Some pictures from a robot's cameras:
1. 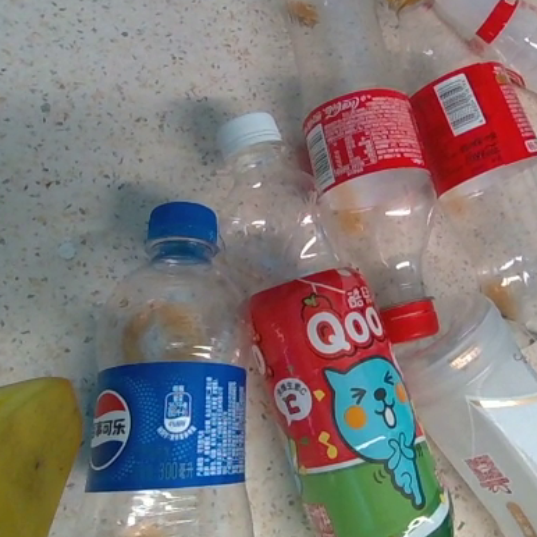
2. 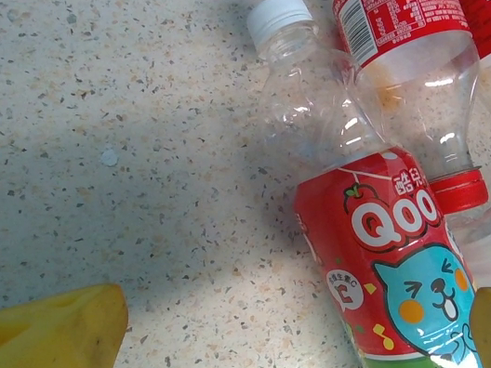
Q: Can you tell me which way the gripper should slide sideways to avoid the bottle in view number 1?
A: Right
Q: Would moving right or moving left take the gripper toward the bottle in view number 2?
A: Right
